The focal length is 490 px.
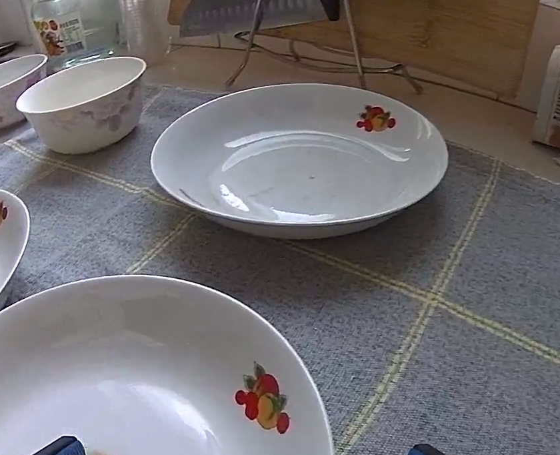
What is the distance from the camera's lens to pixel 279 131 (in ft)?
1.189

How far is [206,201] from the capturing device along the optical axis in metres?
0.295

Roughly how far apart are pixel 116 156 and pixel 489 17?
29.6 centimetres

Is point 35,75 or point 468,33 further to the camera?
point 35,75

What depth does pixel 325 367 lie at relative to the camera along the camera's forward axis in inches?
8.15

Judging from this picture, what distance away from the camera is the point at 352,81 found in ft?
1.507

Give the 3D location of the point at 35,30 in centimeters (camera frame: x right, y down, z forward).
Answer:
(-33.4, -29.8, 60.9)

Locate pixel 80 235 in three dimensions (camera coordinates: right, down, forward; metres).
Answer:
(-0.124, 0.002, 0.294)

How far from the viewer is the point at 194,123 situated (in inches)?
13.48

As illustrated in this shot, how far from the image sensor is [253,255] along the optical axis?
0.267 meters

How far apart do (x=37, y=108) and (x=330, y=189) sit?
0.259 metres

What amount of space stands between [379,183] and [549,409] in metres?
0.169

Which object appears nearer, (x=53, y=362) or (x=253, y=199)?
(x=53, y=362)

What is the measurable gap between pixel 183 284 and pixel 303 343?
0.060 meters

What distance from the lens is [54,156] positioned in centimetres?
38.4

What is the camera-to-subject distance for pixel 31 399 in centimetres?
18.9

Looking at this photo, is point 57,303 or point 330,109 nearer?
point 57,303
